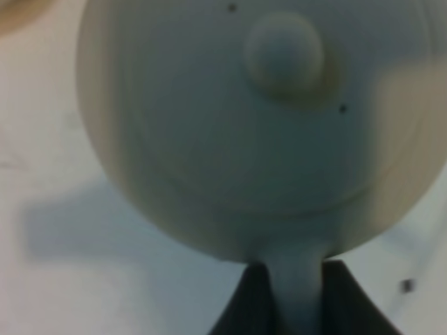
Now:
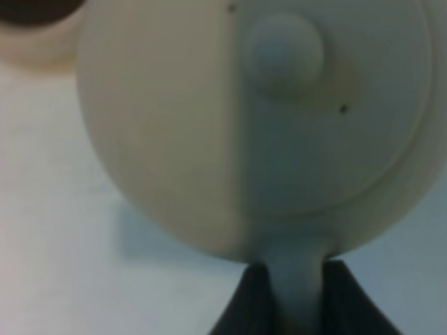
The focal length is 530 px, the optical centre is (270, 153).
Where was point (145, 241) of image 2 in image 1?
[87, 224]
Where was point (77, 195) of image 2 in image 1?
[18, 170]
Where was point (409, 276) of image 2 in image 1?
hidden
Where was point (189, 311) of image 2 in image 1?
[127, 299]
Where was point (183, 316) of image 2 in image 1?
[120, 304]
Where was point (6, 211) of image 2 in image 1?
out of view
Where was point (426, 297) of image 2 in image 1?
hidden
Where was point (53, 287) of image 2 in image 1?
out of view
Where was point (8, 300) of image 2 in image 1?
out of view
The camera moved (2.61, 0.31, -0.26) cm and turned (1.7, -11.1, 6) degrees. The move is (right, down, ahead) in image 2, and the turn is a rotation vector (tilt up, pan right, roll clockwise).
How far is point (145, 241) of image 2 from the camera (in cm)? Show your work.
Same point in image 1: (87, 224)
Lens distortion: small
Without the rotation = (87, 224) rotated by (-1.7, 11.1, -6) degrees = (204, 249)
Disparity in x = 204 - 145 = 59 px
Pixels from centre = 204 - 270 = -66 px
Depth = (focal length * move right - pixels from centre * move ahead) / disparity = (530 * 2.61 - (-66) * (-0.26)) / 59 = (1383.3 - 17.16) / 59 = 1366.14 / 59 = 23.2 cm
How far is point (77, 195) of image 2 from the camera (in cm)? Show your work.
Same point in image 1: (18, 170)
Lens distortion: small
Without the rotation = (18, 170) rotated by (-1.7, 11.1, -6) degrees = (138, 203)
Disparity in x = 138 - 77 = 61 px
Pixels from centre = 138 - 270 = -132 px
Depth = (focal length * move right - pixels from centre * move ahead) / disparity = (530 * 2.61 - (-132) * (-0.26)) / 61 = (1383.3 - 34.32) / 61 = 1348.98 / 61 = 22.1 cm
